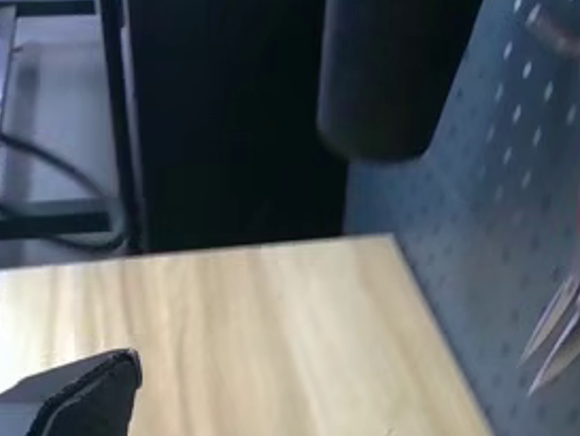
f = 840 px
(1) What's the depth of the point at (209, 400) in this frame (millimetres)?
Solution: about 488 millimeters
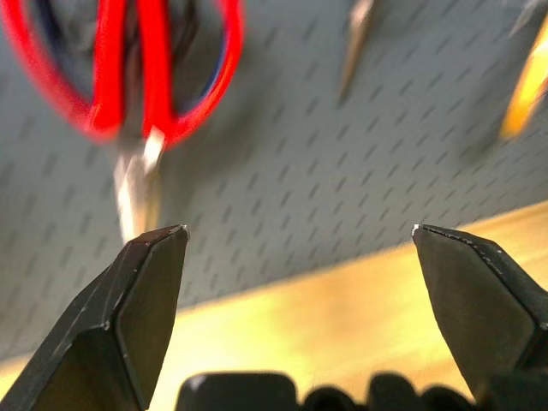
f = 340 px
(2) What's the depth of the point at (487, 185) in this frame (millimetres)?
Solution: about 326 millimeters
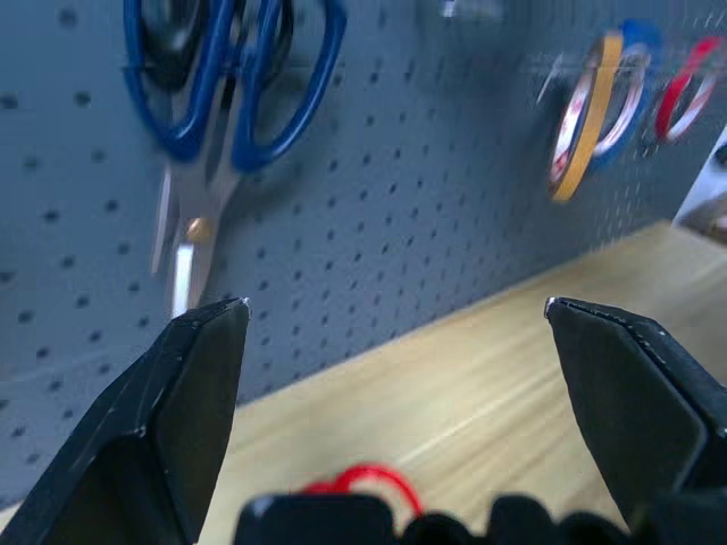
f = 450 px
(3) What's the depth of the point at (384, 371) in this frame (millimetres)?
Solution: about 371 millimeters
